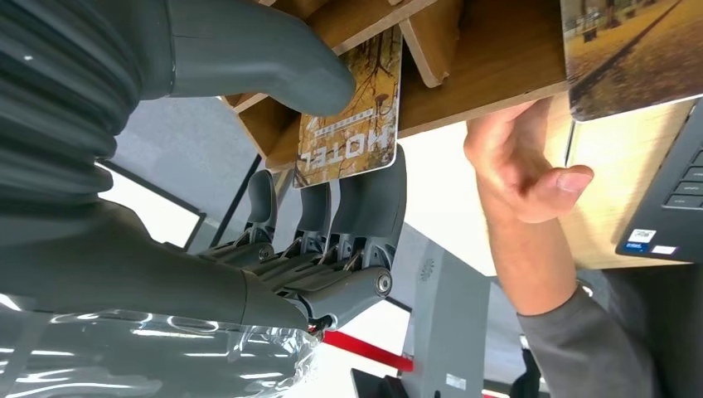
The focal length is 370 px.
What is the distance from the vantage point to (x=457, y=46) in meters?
0.11
